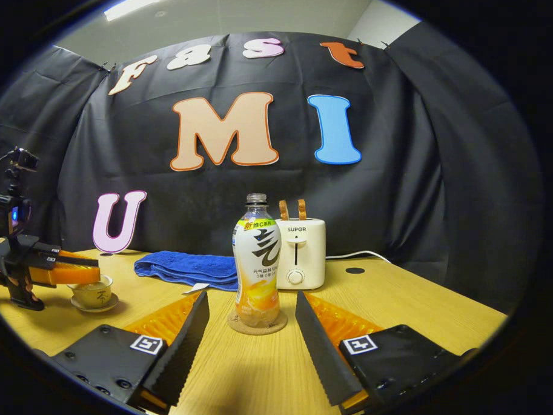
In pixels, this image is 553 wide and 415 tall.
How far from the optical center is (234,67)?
2.276 ft

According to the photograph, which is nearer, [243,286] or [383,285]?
[243,286]

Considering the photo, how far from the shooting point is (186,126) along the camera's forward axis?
667 millimetres

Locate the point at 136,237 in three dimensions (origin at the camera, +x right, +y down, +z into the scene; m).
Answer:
(-0.597, 0.148, 0.665)

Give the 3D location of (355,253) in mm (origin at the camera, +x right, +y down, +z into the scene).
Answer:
(271, 174, 604)

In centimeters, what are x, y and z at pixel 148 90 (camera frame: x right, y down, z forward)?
(-65.1, -71.7, 67.4)

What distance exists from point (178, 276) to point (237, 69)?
986 mm

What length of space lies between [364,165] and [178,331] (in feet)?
2.584

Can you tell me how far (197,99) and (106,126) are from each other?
593 mm

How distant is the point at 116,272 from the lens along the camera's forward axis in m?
0.369

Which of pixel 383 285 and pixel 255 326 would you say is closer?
pixel 255 326

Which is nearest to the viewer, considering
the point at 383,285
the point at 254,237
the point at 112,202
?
the point at 254,237

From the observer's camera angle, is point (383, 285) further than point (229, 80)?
No

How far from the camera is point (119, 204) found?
0.657 meters

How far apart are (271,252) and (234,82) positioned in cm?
86.3

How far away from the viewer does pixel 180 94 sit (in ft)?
2.209

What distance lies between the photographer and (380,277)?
0.404 meters

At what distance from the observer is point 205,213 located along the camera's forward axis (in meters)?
0.678

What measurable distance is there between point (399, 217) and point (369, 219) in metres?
0.122

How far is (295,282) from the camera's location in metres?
0.353

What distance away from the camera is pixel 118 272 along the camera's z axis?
37.0 centimetres

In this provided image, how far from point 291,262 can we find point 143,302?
302 mm

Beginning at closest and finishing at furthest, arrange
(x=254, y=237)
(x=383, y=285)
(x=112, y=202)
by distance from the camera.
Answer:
(x=254, y=237) → (x=383, y=285) → (x=112, y=202)
